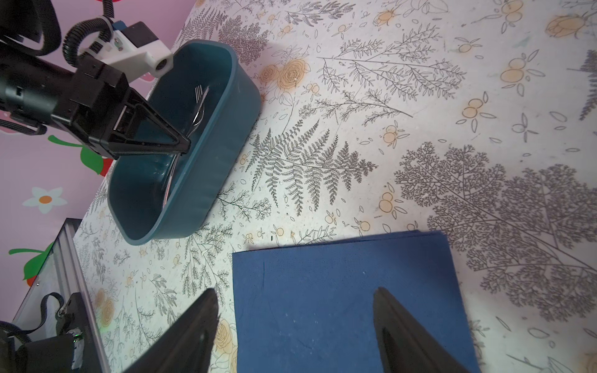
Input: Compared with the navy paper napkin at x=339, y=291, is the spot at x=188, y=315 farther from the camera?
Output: No
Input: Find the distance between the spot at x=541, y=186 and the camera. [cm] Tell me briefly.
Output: Around 13.9 centimetres.
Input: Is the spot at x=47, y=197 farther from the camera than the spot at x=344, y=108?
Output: Yes
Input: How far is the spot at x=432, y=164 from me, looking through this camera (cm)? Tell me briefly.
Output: Maybe 17.2 centimetres.
